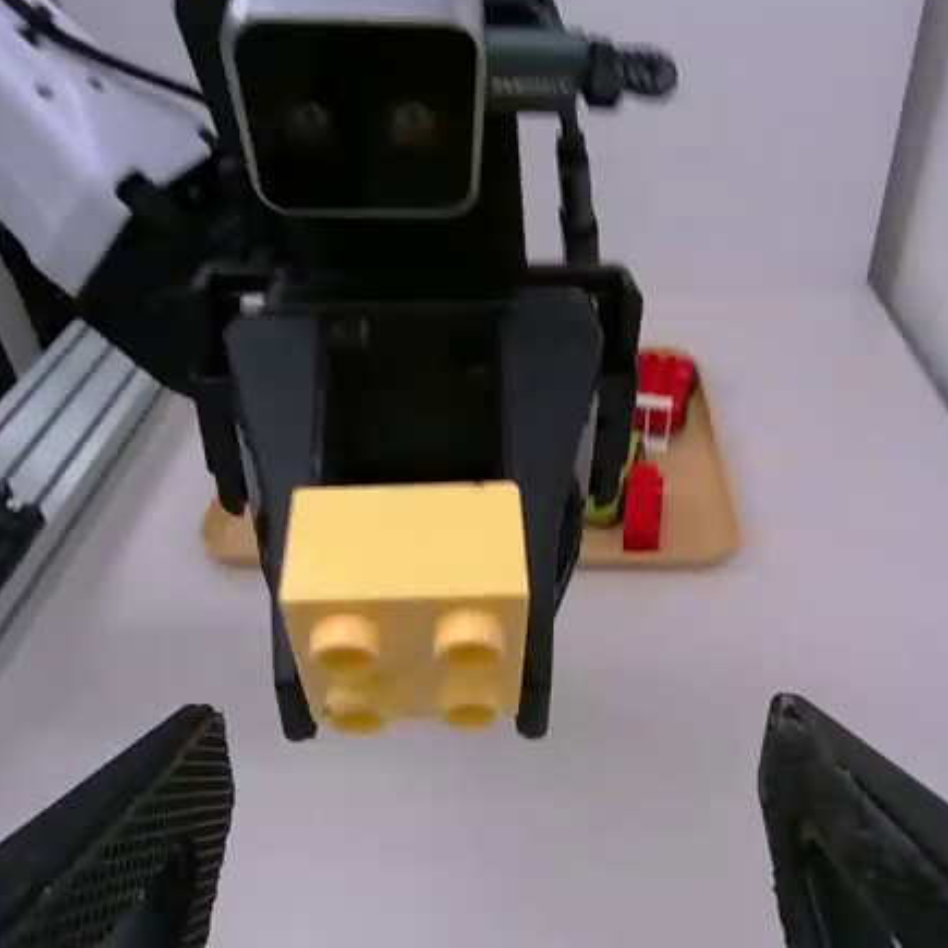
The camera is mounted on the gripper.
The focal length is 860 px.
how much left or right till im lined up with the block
Left: 0.011 metres.
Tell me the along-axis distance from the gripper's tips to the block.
0.019 metres.
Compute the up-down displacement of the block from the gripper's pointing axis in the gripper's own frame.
Up: 0.008 metres.
